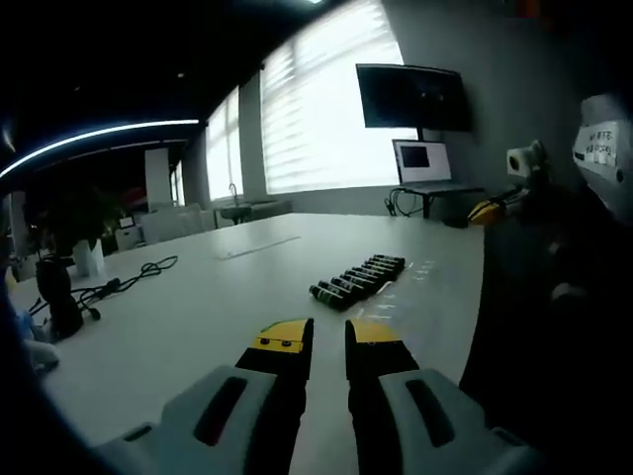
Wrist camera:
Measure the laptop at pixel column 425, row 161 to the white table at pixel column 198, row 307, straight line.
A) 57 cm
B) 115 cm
B
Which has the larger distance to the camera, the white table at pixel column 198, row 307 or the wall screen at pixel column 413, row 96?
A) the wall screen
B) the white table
A
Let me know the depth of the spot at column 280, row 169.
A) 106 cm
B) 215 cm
B
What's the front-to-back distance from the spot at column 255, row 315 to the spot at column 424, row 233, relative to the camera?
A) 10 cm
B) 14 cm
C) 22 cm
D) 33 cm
D
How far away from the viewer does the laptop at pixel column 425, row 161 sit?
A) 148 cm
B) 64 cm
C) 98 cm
C
